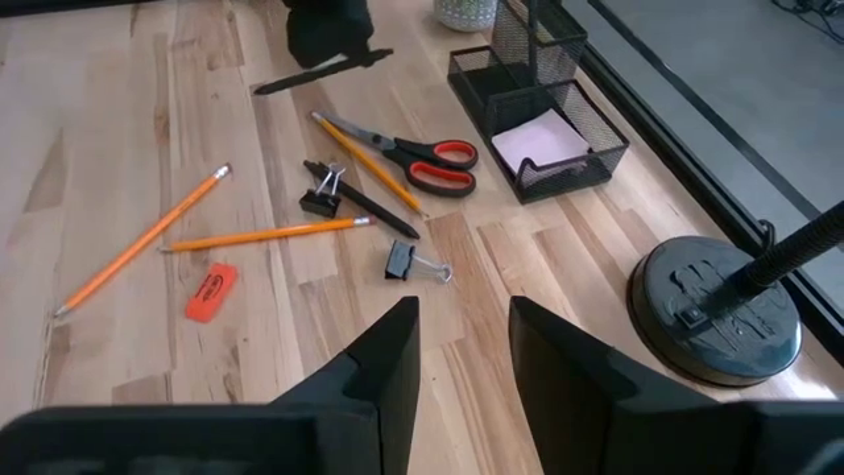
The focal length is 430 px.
Prompt: The black binder clip at (321,203) is to the right of the end effector, true? Yes or no?
Response: no

Prompt: alignment move for the black organizer at (529,79)? In cm, please. Tell me briefly.
Response: Move 9.3 cm to the right and 5.4 cm up.

Prompt: you're the gripper. is the pencil at (206,185) less than 20 cm from your fingertips? Yes or no?
Response: no

Prompt: What's the spacing between the jaw tips and the dark pen at (318,169)? In cm, please. Tell me briefly.
Response: It's 34.4 cm.

